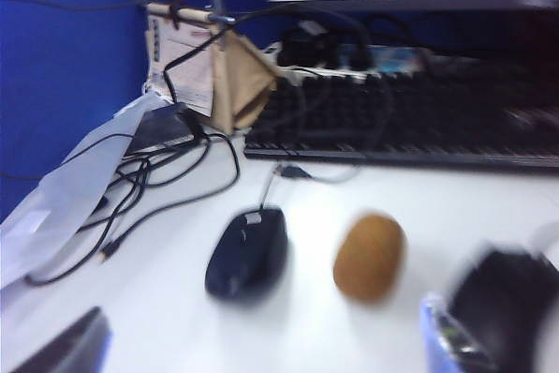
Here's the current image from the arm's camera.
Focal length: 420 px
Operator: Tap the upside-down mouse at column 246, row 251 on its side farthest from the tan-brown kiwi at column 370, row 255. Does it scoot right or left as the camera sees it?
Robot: Right.
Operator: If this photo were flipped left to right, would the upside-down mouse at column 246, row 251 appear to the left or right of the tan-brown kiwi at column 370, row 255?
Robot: Right.
